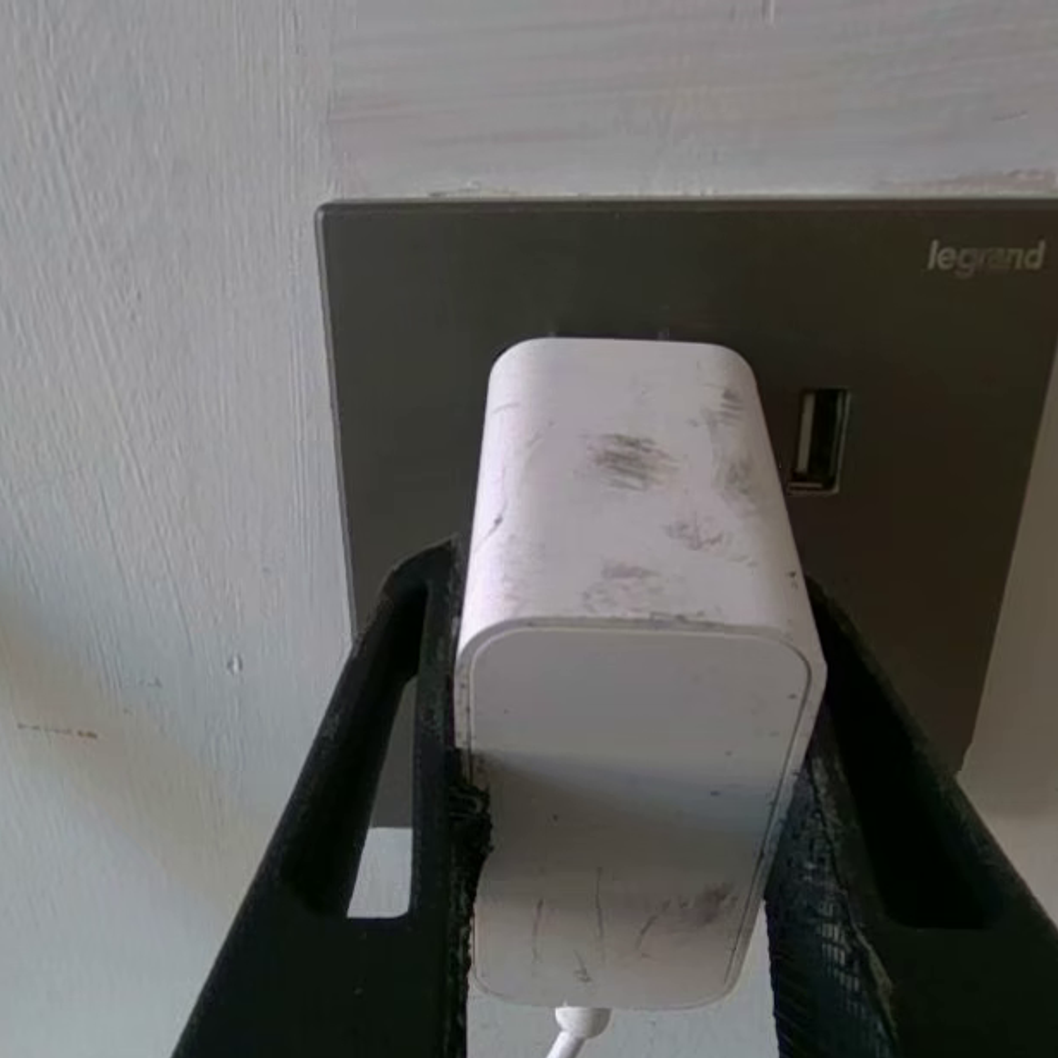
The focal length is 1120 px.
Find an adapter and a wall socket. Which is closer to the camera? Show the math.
Adapter: pixel (632, 688), depth: about 8.9 cm
Wall socket: pixel (916, 344), depth: about 12.7 cm
Compare the depths: 8.9 < 12.7
Closer to the camera: adapter
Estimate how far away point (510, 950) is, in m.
0.11
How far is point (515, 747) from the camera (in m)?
0.09
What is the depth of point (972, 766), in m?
0.16
